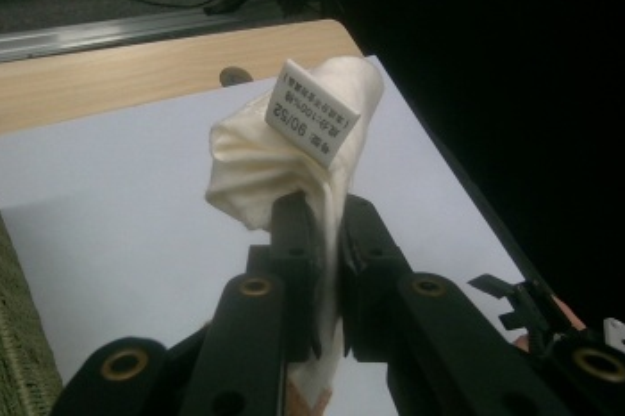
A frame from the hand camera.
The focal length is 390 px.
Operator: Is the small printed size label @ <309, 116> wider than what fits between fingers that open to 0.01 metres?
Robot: Yes
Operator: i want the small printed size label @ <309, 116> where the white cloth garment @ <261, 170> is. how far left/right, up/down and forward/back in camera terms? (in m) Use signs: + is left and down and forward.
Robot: [0.012, 0.012, 0.015]
